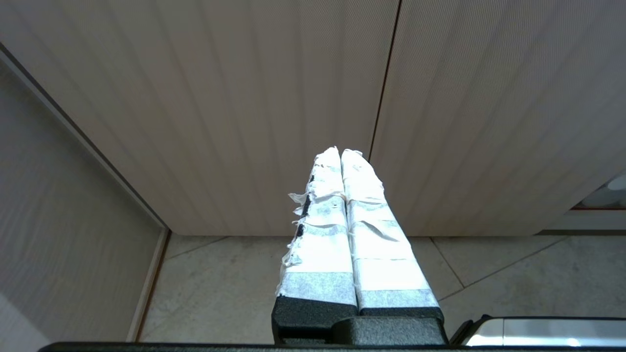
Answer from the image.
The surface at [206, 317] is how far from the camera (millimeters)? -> 700
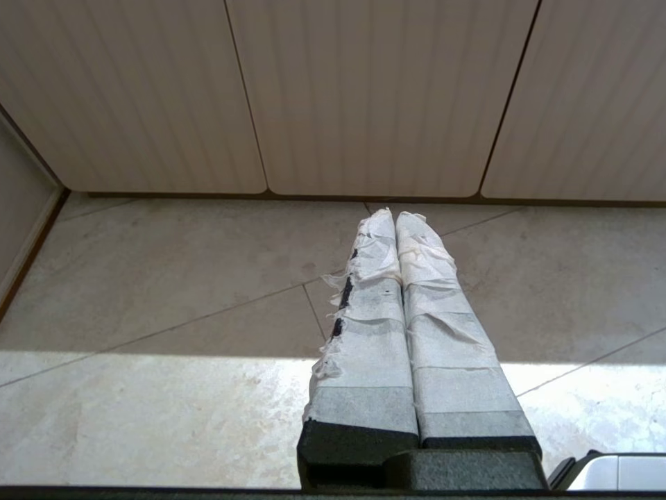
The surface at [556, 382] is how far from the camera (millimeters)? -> 734
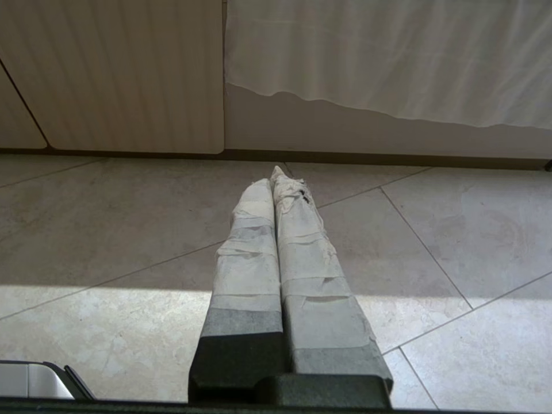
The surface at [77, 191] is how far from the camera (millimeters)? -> 854
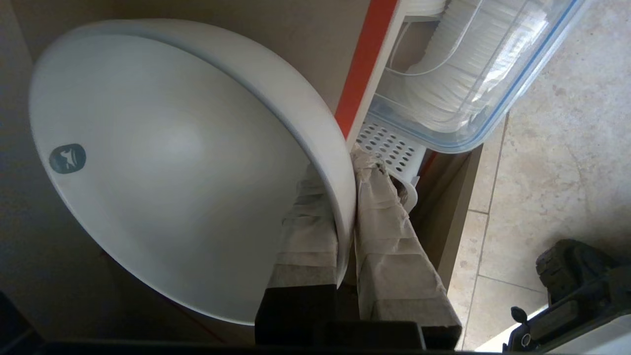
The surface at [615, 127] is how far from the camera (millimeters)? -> 496
